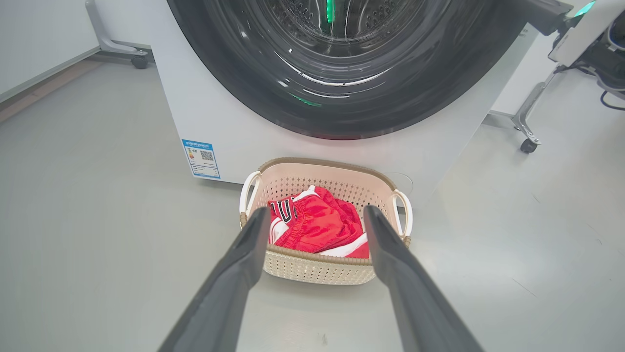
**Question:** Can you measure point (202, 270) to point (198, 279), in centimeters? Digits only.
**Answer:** 1.7

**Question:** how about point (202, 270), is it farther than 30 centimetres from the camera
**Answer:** yep

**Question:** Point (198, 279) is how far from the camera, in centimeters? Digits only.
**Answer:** 41.3

